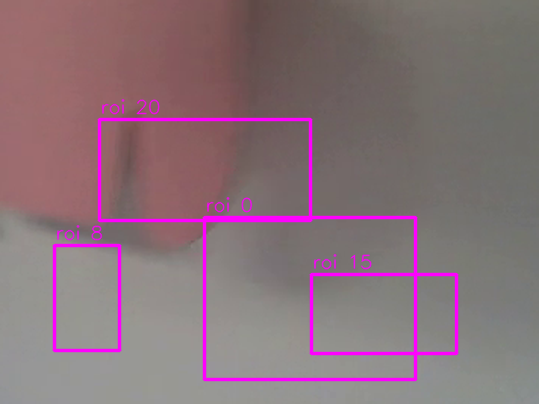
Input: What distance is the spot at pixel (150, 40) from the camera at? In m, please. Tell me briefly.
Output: 0.187 meters or so.
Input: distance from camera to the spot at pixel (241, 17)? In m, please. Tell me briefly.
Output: 0.173 meters from the camera.
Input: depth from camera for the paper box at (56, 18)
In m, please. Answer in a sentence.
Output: The camera is 0.203 meters from the paper box at (56, 18).
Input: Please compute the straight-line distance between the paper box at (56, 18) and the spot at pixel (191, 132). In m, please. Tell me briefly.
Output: Best guess: 0.067 meters.
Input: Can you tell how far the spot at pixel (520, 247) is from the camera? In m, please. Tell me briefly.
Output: Roughly 0.155 meters.
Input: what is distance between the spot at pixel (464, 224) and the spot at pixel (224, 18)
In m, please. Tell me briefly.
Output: Around 0.090 meters, point to point.
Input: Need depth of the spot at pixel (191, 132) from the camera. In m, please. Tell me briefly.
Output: 0.189 meters from the camera.
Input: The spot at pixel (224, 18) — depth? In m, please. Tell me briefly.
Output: 0.174 meters, roughly.
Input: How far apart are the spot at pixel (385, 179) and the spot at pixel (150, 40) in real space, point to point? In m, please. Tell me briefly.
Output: Estimated: 0.087 meters.
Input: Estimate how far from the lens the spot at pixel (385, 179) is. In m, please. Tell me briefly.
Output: 0.167 meters or so.
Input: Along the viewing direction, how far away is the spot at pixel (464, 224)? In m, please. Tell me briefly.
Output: 0.160 meters from the camera.
